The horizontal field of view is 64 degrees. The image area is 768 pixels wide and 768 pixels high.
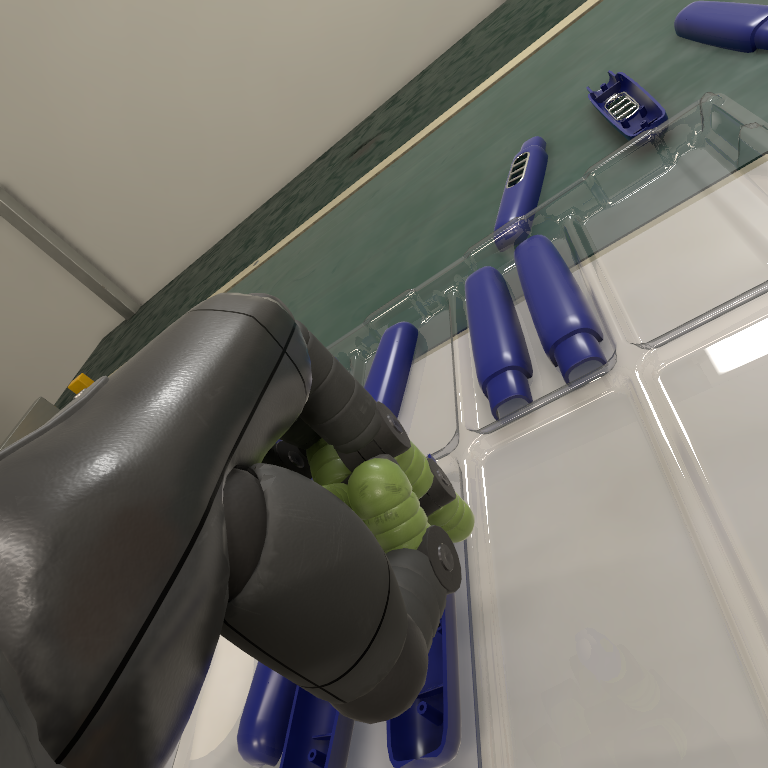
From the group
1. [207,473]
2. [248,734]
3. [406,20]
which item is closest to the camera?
[207,473]

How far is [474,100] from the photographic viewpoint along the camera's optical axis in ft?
2.225

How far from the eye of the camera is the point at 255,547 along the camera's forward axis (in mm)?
95

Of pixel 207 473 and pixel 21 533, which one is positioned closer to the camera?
pixel 21 533

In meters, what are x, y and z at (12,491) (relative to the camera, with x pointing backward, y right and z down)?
(-0.076, -0.046, 0.013)

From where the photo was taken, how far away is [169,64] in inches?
39.65

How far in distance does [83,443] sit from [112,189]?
1222 mm

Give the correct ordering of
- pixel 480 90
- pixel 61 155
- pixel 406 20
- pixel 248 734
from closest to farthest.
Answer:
pixel 248 734 → pixel 480 90 → pixel 406 20 → pixel 61 155

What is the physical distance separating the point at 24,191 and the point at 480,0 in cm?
88.5

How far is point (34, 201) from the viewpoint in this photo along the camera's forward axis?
46.41 inches

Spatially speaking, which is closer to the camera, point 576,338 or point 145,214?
point 576,338

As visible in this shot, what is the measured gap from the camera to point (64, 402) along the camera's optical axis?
3.725 ft

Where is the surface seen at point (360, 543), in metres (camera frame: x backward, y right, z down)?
(-0.107, -0.004, 0.028)

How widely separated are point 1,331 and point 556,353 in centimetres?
145.9

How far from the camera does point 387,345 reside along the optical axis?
377 millimetres

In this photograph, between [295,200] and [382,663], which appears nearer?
[382,663]

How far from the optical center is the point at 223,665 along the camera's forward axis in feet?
0.976

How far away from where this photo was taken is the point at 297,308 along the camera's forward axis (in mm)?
603

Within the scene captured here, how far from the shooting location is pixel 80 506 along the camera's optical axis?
75 mm

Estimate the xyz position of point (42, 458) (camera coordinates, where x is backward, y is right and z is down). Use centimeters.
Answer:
(-8.2, -4.5, 1.0)

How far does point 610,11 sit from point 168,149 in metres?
0.794

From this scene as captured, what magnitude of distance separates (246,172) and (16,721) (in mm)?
1152

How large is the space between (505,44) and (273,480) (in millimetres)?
788
